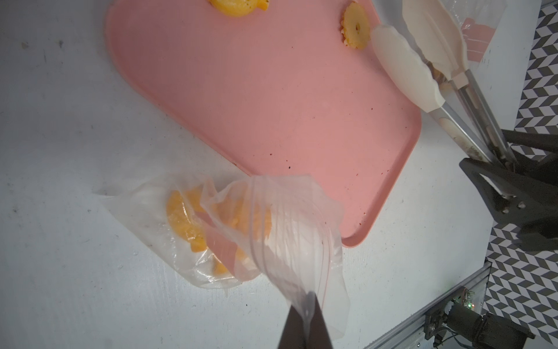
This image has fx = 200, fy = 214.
Query: Of the spot at 366,61 and the spot at 521,179, which is a longer way from the camera?
Result: spot at 366,61
Query: How far is it from the spot at 521,179 over to the spot at 59,96, in mm? Roughly is fine. Leave out the unit.
Result: 370
Query: From this vantage point, how far off is the spot at 398,289, in mm? Roughly is fine. Leave out the unit.
Result: 375
Query: Distance of the spot at 59,96 from the lens, in mm? Roughly is fine. Leave out the unit.
Result: 124
Query: At what distance from the camera does the spot at 128,125 appear, in mm? Roughly is fine. Leave out the unit.
Result: 142
Query: I want the one farther from the camera, the spot at 302,37 or the spot at 401,214.
Result: spot at 401,214
